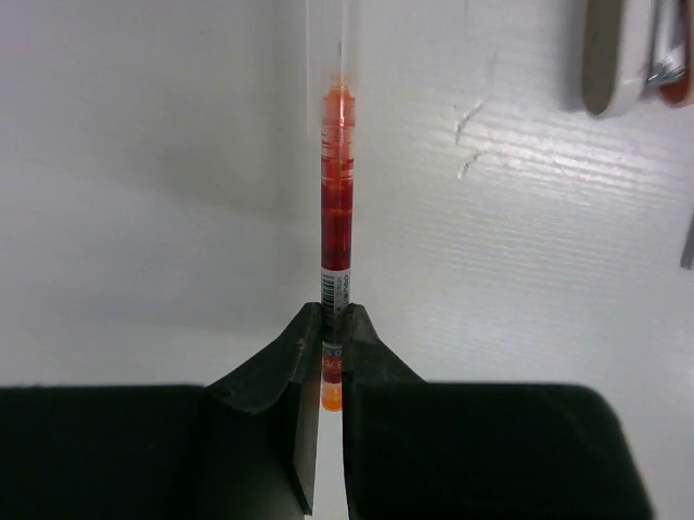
> What's the distance from my viewpoint to the red-orange pen at pixel (337,184)?
[A] 0.127 metres [B] 0.263 metres
A
> distance from point (578,99) to the red-orange pen at pixel (337,184)?
[A] 0.050 metres [B] 0.098 metres
B
> How far is point (192,183) from me, looking through this camera?
[A] 0.097 metres [B] 0.173 metres
B
> Is point (550,72) or point (513,290) the nearer one?
[A] point (513,290) [B] point (550,72)
B
> Point (47,325) is how far from point (513,290)?
[A] 0.221 metres [B] 0.366 metres
A
